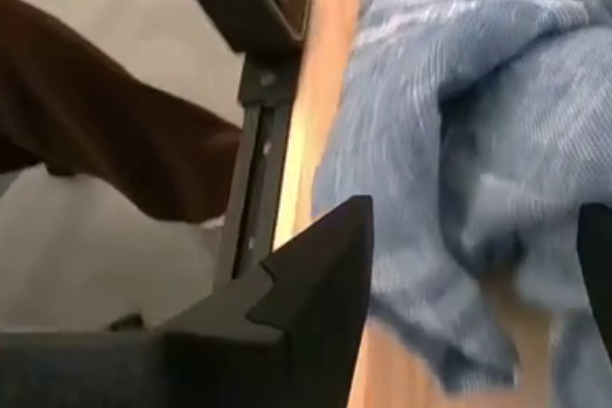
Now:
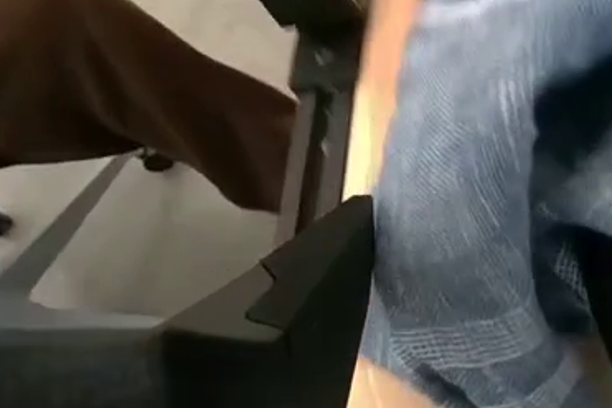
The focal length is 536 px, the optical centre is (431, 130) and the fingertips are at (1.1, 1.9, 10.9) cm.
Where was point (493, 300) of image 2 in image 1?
[409, 234]
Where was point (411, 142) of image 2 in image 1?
[351, 129]
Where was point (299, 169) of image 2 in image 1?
[245, 168]
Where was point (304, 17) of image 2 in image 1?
[252, 46]
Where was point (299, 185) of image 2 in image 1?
[245, 183]
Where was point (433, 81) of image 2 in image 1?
[365, 87]
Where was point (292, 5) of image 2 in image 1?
[243, 37]
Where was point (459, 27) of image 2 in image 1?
[383, 49]
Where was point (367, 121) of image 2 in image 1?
[302, 131]
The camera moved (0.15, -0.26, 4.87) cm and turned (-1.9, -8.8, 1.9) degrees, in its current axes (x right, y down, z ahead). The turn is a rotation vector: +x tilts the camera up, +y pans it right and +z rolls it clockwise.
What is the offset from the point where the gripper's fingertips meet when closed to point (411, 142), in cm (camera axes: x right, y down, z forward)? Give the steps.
Same point in image 1: (351, 129)
Lens distortion: too large to triangulate
Estimated depth ≈ 9.6 cm
Right of the camera = (x - centre x) × depth / focal length = (411 - 431) × 9.6 / 536 = -0.4 cm
Down from the camera = (y - centre y) × depth / focal length = (142 - 130) × 9.6 / 536 = 0.2 cm
From the fingertips = (right, down, depth) - fingertips = (-0.4, 0.2, 9.6) - (1.1, 1.9, 10.9) = (-1.5, -1.7, -1.3) cm
Between the fingers? no
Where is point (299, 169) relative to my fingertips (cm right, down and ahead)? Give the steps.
Same point in image 1: (245, 168)
Lens distortion: small
Corrected for the turn = (245, 168) rotated by (1.9, 8.8, -1.9) degrees = (334, 154)
Shift in x = 334 - 299 = 35 px
Pixels from centre = 334 - 431 = -97 px
Depth = (focal length × move right - pixels from centre × move ahead) / shift = (536 × 0.15 - (-97) × 4.87) / 35 = (80.4 - (-472.39)) / 35 = 552.79 / 35 = 15.8 cm
Right of the camera = (x - centre x) × depth / focal length = (299 - 431) × 15.8 / 536 = -3.9 cm
Down from the camera = (y - centre y) × depth / focal length = (169 - 130) × 15.8 / 536 = 1.1 cm
From the fingertips = (right, down, depth) - fingertips = (-3.9, 1.1, 15.8) - (1.1, 1.9, 10.9) = (-5.0, -0.8, 4.9) cm
Between the fingers? no
